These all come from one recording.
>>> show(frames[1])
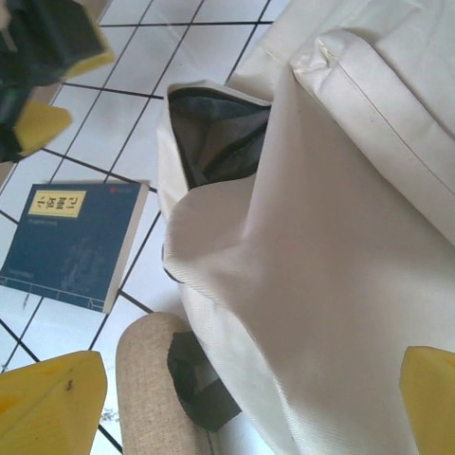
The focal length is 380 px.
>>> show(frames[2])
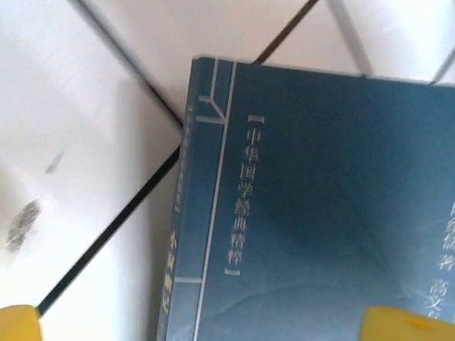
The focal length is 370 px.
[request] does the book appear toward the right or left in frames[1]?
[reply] left
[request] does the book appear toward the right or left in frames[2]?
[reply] right
